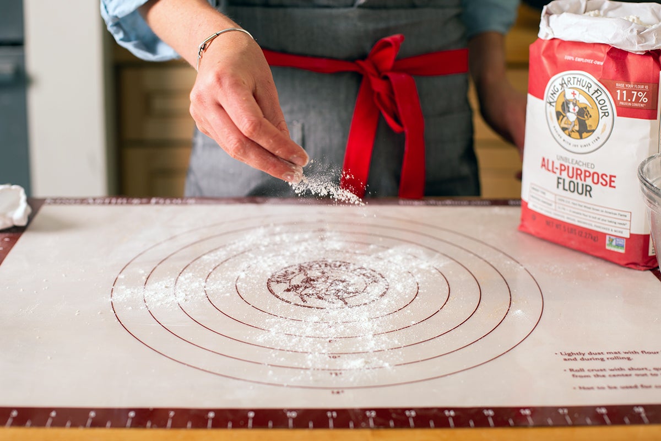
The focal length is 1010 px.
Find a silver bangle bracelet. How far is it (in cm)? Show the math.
Position in the image: (211, 37)
Opposite edges: (198, 52), (240, 27)
Apparent size = sqrt((240 - 198)^2 + (52 - 27)^2) = 49 px
Actual size ≈ 6.3 cm
Distance from the camera = focal length * actual size / apparent size = 1010 * 6.3 / 49 = 129.9 cm
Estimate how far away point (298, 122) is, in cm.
167.0
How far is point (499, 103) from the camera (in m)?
1.815
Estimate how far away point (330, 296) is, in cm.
126.4
